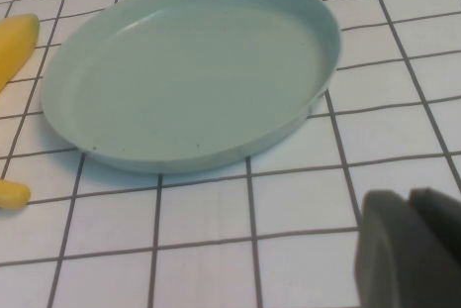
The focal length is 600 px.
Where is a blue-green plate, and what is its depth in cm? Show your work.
Position in the image: (196, 72)
Edges: (42, 105), (339, 45)
Size in pixels = √((339 - 42)² + (105 - 45)²) = 303 px
Actual size ≈ 19.4 cm
Distance = focal length · actual size / size in pixels = 600 · 19.4 / 303 = 38.4 cm
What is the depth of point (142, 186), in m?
0.342
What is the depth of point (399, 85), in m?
0.360
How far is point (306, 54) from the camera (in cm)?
39.4
